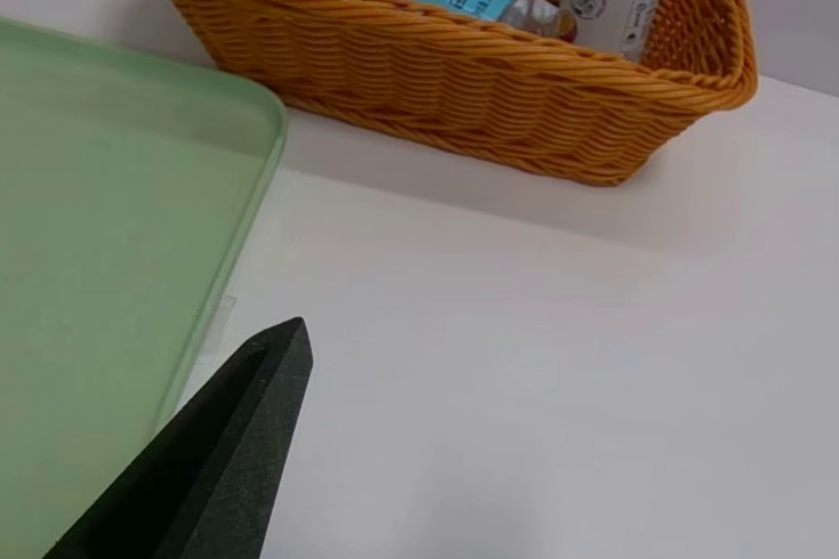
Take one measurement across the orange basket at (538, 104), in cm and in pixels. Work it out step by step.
Physical size ~ 25.5 cm
Opposite edges: (227, 71), (756, 71)
Apparent size = 756 - 227 = 529 px
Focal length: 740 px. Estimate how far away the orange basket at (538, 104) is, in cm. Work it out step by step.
Distance = focal length * physical size / apparent size = 740 * 25.5 / 529 = 35.7 cm
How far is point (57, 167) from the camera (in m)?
0.32
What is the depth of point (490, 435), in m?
0.30
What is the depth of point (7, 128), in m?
0.33
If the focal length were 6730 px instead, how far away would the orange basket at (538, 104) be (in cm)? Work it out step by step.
Distance = focal length * physical size / apparent size = 6730 * 25.5 / 529 = 324.4 cm
